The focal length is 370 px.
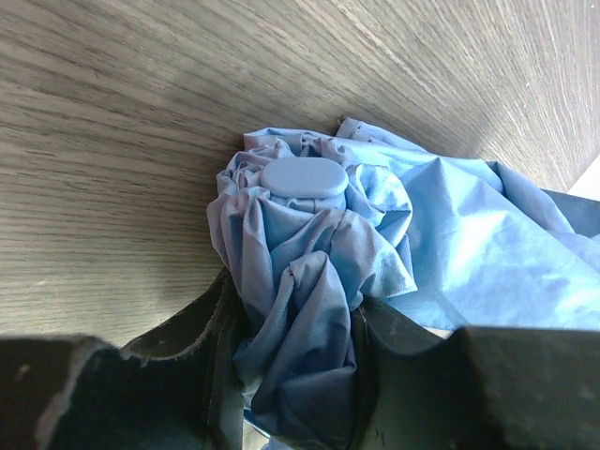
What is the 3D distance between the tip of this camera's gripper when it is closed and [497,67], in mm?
152

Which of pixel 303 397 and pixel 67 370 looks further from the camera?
pixel 303 397

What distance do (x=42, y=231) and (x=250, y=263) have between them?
2.14 inches

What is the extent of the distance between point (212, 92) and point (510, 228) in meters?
0.115

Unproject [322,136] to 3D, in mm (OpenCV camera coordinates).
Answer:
(7, -30, 122)

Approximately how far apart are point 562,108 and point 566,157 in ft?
0.488

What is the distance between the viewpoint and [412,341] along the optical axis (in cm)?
7.1

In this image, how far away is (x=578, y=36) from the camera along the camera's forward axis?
23.4 cm

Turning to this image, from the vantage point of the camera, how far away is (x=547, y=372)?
0.032 meters

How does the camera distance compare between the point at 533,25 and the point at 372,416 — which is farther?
the point at 533,25

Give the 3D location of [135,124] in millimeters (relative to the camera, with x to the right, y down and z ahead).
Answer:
(-42, -26, 92)

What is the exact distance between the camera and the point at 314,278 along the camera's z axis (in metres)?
0.088

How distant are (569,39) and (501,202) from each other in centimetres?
16.6

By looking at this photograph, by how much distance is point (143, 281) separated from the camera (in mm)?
124

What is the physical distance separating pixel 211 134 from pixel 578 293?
14.1cm

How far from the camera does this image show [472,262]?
137 millimetres

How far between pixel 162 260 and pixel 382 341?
0.272 ft

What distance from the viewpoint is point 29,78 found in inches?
2.90

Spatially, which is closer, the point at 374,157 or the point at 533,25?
the point at 374,157

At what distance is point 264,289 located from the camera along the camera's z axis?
0.090 meters

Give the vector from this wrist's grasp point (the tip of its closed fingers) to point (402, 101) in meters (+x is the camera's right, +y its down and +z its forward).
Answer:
(0.047, -0.072, 0.007)

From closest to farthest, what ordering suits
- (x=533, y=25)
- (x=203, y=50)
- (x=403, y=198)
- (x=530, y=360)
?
(x=530, y=360), (x=203, y=50), (x=403, y=198), (x=533, y=25)

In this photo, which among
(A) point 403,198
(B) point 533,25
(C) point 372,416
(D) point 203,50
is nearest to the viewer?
(C) point 372,416

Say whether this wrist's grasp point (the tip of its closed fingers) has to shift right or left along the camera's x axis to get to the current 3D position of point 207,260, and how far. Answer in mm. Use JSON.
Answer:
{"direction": "left", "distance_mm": 32}

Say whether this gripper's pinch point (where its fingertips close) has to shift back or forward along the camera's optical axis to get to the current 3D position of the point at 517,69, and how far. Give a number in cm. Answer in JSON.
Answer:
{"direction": "forward", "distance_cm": 5.8}

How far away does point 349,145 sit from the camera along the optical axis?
0.113m

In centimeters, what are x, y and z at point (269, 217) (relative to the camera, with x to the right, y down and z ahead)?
(-0.8, -0.2, 9.1)
